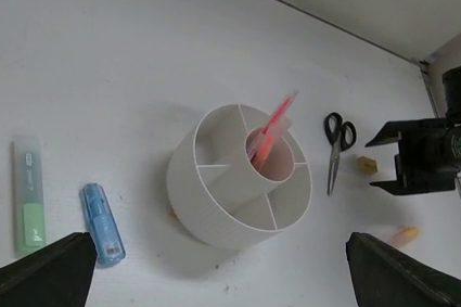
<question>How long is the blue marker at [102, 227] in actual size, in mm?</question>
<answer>84 mm</answer>
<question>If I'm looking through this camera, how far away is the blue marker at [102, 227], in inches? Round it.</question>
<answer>16 in</answer>
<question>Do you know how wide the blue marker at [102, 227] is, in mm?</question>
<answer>25 mm</answer>
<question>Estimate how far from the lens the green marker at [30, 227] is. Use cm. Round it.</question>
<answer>38 cm</answer>
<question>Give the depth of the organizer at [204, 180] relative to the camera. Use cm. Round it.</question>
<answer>44 cm</answer>
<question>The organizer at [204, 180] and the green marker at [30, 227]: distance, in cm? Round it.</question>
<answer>17 cm</answer>
